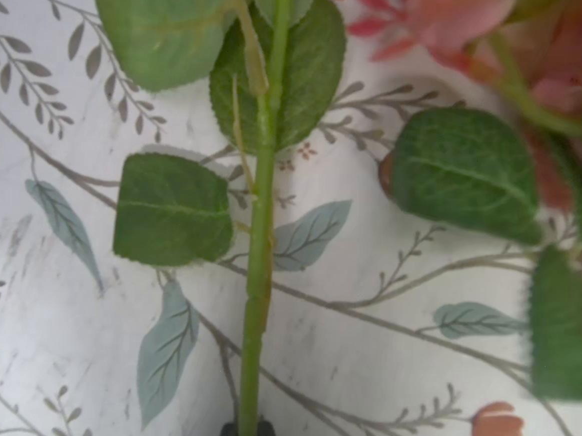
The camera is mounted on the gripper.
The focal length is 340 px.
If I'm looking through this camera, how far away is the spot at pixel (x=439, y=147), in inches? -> Approximately 3.8 inches
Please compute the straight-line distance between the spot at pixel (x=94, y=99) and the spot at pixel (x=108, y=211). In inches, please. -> Approximately 1.4 inches
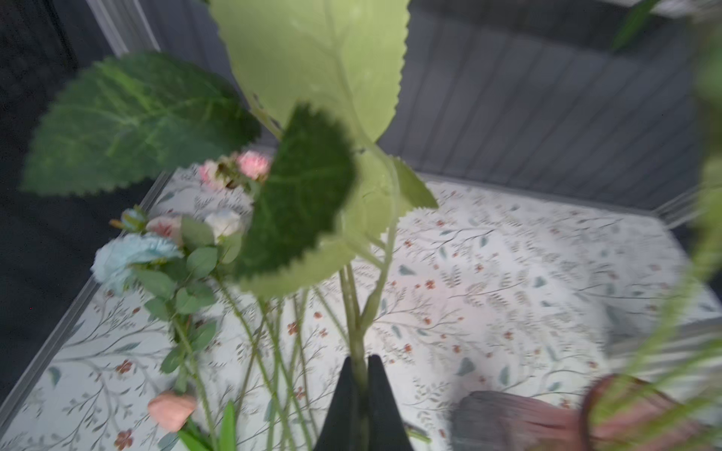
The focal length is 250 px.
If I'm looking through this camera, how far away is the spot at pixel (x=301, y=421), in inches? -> Approximately 12.3 inches
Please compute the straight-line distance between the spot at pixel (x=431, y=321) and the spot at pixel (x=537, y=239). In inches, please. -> Approximately 12.2 inches
